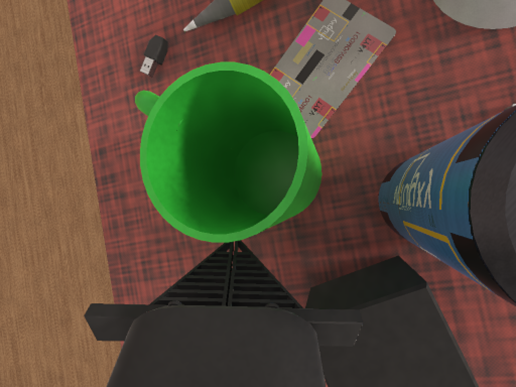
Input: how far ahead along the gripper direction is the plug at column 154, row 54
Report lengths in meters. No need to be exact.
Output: 0.13 m
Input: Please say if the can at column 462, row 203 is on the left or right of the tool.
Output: Right
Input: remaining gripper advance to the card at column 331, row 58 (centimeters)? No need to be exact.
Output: 10 cm
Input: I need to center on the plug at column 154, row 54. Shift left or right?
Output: Left
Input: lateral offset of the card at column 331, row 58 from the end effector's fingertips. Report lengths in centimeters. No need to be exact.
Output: Right: 6 cm
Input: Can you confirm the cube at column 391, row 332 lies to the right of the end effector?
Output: Yes
